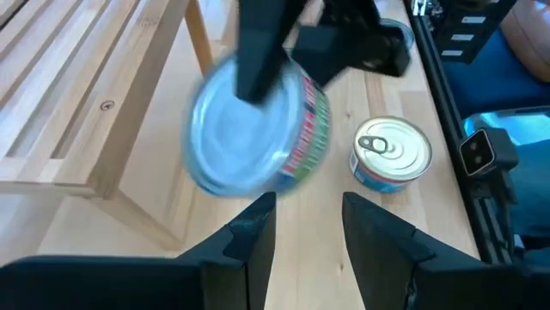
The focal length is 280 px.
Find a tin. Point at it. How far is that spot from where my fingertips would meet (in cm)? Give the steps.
Where the fingertips would meet: pixel (303, 206), depth ≈ 11.0 cm
Tin: pixel (390, 156), depth ≈ 30.5 cm
Ahead = object depth − fingertip depth = 30.5 − 11.0 = 19.5 cm
Right of the fingertips ≈ 11.5 cm
Down from the fingertips ≈ -2.0 cm
Total distance = √(ahead² + right² + down²) = √(19.5² + 11.5² + (-2.0)²) = 22.7 cm
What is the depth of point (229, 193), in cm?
13.7
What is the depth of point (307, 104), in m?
0.129
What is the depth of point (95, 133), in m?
0.171
